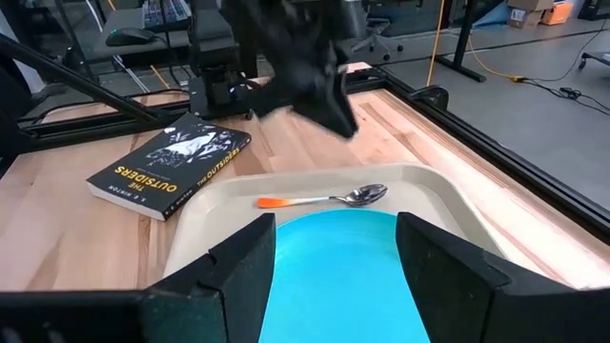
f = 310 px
Would you need to subtract from the book's x-coordinate to reach the centre's x?
A. no
B. yes
Answer:
A.
Would an arrow drawn from the gripper pointing away from the book aim to the left or right?
A. right
B. left
Answer:
A.
